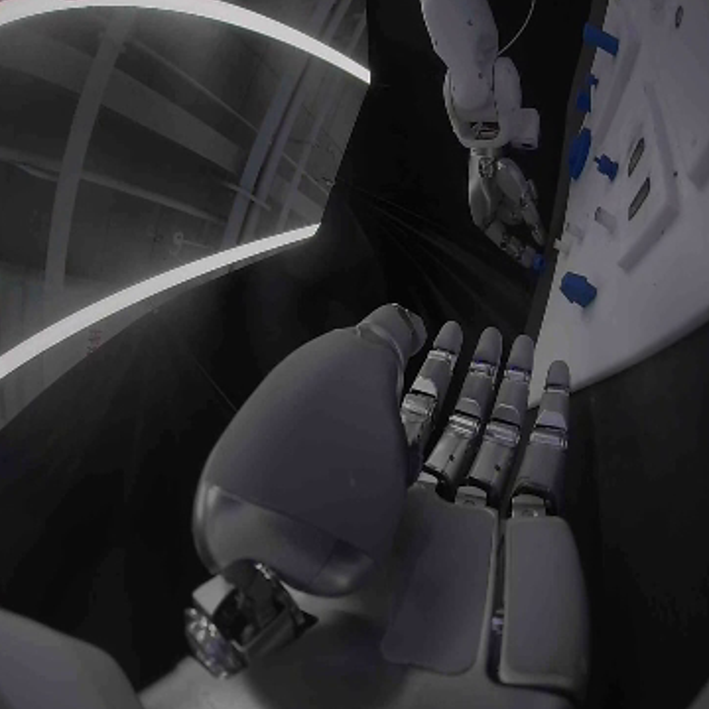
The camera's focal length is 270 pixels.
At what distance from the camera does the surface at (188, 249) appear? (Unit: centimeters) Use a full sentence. Looking through the camera, the surface at (188, 249) is about 193.5 centimeters away.
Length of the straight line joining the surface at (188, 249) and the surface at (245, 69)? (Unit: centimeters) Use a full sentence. The surface at (245, 69) lies at a distance from the surface at (188, 249) of about 125.1 centimeters.
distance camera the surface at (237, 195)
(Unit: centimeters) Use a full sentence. The z-distance from the camera to the surface at (237, 195) is 197.4 centimeters.
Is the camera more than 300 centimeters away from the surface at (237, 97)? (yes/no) No
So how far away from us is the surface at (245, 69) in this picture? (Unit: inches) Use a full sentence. The surface at (245, 69) lies at roughly 58.8 inches from the camera.
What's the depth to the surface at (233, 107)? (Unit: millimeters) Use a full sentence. The surface at (233, 107) lies at roughly 1608 millimeters from the camera.
